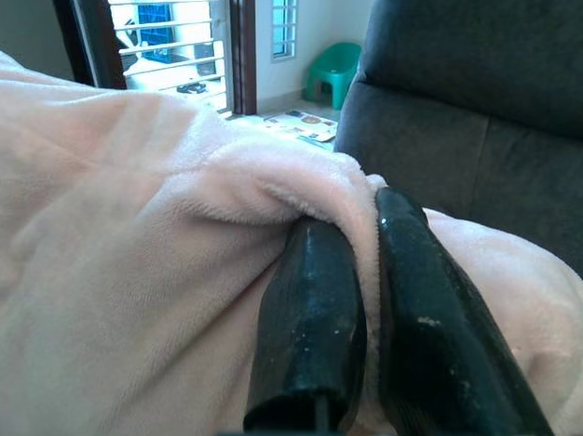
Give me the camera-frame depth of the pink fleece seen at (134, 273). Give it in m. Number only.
0.087

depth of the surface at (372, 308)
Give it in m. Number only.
0.065

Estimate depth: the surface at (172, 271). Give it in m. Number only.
0.085

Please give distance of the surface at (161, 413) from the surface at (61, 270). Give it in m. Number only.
0.047

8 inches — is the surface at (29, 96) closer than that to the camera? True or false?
true

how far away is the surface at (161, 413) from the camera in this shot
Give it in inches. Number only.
3.2

